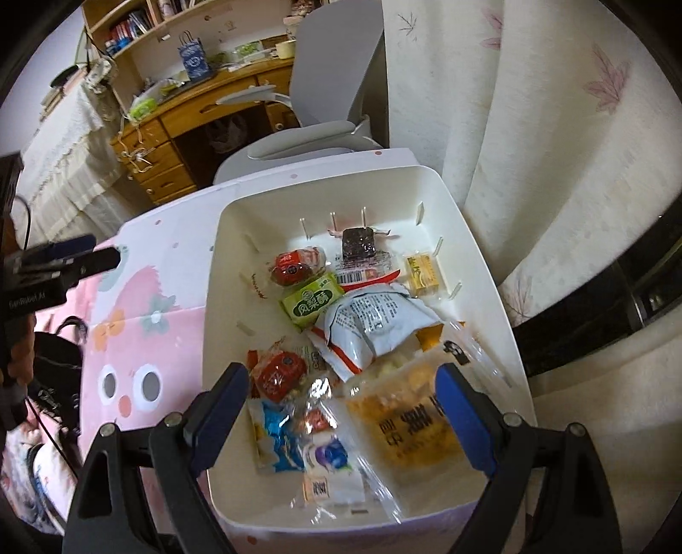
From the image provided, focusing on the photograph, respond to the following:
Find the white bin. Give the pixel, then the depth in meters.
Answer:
(489, 290), 0.190 meters

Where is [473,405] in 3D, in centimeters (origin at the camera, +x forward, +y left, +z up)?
(7.8, -4.6, -4.0)

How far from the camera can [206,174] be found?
4.191 feet

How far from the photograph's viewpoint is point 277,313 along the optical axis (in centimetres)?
28.9

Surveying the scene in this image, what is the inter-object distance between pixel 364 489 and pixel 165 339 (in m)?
0.31

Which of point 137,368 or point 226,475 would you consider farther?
point 137,368

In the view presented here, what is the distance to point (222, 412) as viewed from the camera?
0.273ft

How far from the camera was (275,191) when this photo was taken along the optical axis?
10.56 inches

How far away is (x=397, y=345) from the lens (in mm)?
220

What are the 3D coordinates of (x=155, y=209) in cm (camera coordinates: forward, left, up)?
(44.2, 40.8, 18.3)

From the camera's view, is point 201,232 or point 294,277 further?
point 201,232

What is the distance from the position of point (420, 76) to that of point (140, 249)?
600 mm

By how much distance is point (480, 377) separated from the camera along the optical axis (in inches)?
5.79

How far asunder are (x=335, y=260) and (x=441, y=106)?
0.31 metres

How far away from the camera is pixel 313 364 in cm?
23.3

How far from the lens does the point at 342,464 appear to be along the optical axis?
164 mm

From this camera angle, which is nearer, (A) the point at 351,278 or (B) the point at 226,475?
(B) the point at 226,475

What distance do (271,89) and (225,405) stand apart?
1.05 meters

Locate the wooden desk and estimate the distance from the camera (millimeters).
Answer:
[204,111], 828 millimeters
